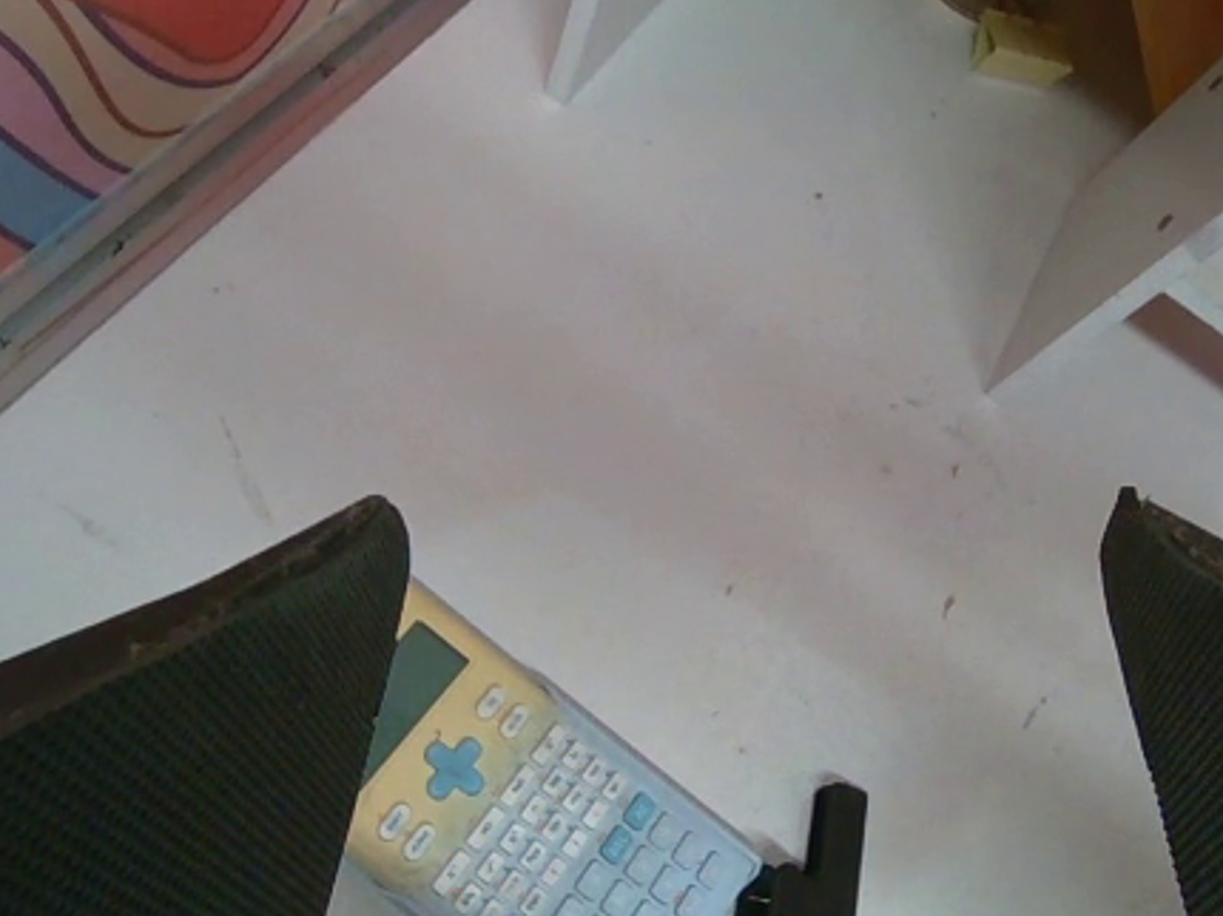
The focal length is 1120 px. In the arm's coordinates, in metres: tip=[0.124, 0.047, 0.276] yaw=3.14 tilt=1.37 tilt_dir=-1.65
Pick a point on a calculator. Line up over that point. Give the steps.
Calculator: at (516, 826)
Going straight down, the gripper lands at: (474, 778)
Offset right in the image ≈ 0.015 m
Offset up in the image ≈ -0.014 m
Image right, in the arm's axes = (cos(yaw), sin(yaw)) = (cos(3.14), sin(3.14)) = (-1.000, 0.002)
Image up, in the arm's axes = (-sin(yaw), cos(yaw)) = (-0.002, -1.000)
Move = offset right · image right + offset up · image up = 0.015 · (-1.000, 0.002) + (-0.014) · (-0.002, -1.000) = (-0.015, 0.014) m
Target = tip + move = (0.124, 0.047) + (-0.015, 0.014) = (0.109, 0.061) m
Distance to move = √((-0.015)² + 0.014²) = 0.021 m
Lined up before moving (within 0.02 m)? 0.021 ≥ 0.02, so no
